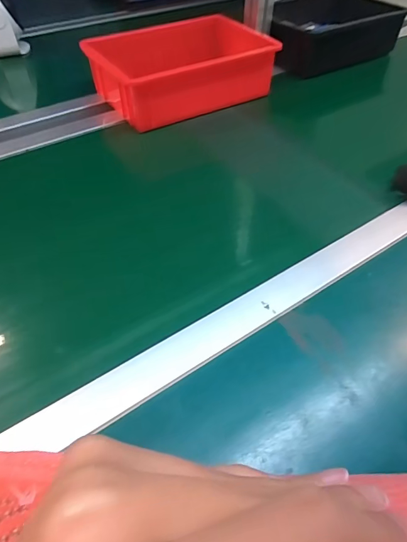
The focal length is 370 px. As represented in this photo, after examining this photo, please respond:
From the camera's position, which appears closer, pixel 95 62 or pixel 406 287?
pixel 406 287

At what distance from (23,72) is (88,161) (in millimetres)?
410

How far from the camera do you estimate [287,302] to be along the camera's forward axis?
1.211ft

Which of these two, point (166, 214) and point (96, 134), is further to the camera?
point (166, 214)

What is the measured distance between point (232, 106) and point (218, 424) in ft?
1.844

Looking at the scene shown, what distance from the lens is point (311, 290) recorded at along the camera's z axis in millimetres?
379

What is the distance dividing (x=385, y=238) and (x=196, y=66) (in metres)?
0.395

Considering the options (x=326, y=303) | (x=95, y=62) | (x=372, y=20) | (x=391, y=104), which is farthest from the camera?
(x=391, y=104)

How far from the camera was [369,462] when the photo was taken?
0.276 metres

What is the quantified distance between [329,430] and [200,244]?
45.0 cm

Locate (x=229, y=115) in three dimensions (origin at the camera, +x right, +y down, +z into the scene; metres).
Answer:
(0.047, -0.283, 0.662)

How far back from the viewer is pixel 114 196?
0.642 meters

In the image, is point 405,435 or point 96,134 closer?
point 405,435

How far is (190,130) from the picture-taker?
667 millimetres

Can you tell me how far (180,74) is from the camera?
0.575 m

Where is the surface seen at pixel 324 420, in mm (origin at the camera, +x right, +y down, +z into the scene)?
(96, 119, 291)

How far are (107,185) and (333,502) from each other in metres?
0.622

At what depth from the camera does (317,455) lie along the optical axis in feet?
0.912

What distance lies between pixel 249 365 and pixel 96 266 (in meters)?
0.385

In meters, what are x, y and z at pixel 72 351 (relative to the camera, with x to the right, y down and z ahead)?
(-0.210, 0.130, 0.587)

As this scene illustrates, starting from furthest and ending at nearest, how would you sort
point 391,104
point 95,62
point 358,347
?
point 391,104, point 95,62, point 358,347

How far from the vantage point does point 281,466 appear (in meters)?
0.271

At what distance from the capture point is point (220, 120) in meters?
0.666
